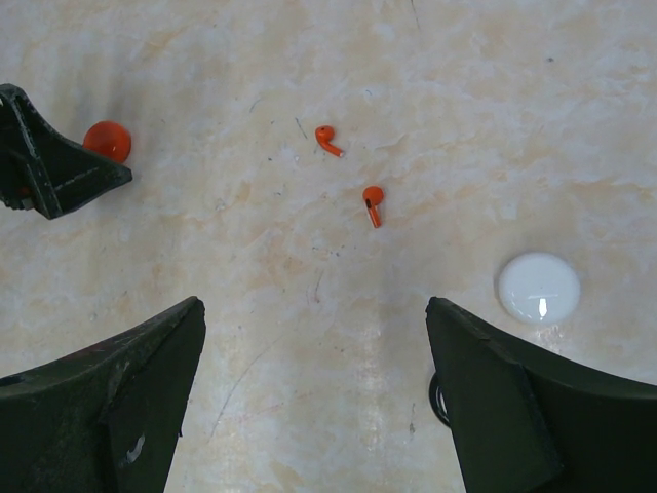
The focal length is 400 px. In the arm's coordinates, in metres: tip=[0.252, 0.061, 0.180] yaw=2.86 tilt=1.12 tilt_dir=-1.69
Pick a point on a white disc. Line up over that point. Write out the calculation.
White disc: at (539, 288)
Where the gripper would land: (389, 323)
Error right in the picture ~ 0.102 m
Error up in the picture ~ 0.021 m
Picture right, in the arm's axes = (cos(yaw), sin(yaw)) = (cos(2.86), sin(2.86)) = (-0.961, 0.278)
Picture up, in the arm's axes = (-sin(yaw), cos(yaw)) = (-0.278, -0.961)
Move = error right * picture right + error up * picture up = 0.102 * (-0.961, 0.278) + 0.021 * (-0.278, -0.961) = (-0.104, 0.008) m
Goal = tip + move = (0.252, 0.061) + (-0.104, 0.008) = (0.148, 0.069) m
Length of the move = sqrt((-0.104)**2 + 0.008**2) = 0.104 m
Already lined up (within 0.02 m)? 0.104 >= 0.02, so no
